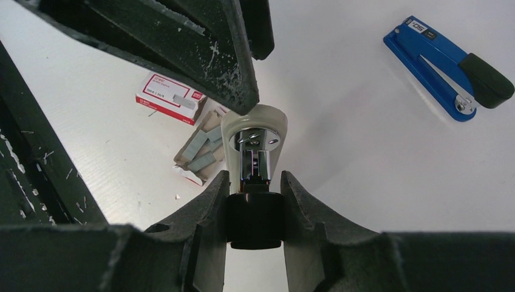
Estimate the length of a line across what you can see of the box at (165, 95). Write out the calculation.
Physical span ≈ 6.8 cm
Opposite edges: (141, 85), (201, 110)
Apparent span = sqrt((201 - 141)^2 + (110 - 85)^2) = 65 px
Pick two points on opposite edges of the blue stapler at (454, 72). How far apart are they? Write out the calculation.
Physical span ≈ 14.0 cm
Opposite edges: (404, 22), (490, 108)
Apparent span = sqrt((490 - 404)^2 + (108 - 22)^2) = 122 px
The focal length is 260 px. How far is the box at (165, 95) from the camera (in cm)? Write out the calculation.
Depth = focal length * physical span / apparent span = 260 * 6.8 / 65 = 27.2 cm
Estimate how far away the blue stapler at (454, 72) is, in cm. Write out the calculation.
Depth = focal length * physical span / apparent span = 260 * 14.0 / 122 = 29.8 cm
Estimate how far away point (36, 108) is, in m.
0.279
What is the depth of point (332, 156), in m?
0.305
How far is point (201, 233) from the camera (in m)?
0.072
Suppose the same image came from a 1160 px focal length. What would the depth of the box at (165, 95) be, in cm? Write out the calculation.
Depth = focal length * physical span / apparent span = 1160 * 6.8 / 65 = 121.4 cm
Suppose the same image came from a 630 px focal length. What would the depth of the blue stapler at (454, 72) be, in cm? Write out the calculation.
Depth = focal length * physical span / apparent span = 630 * 14.0 / 122 = 72.3 cm
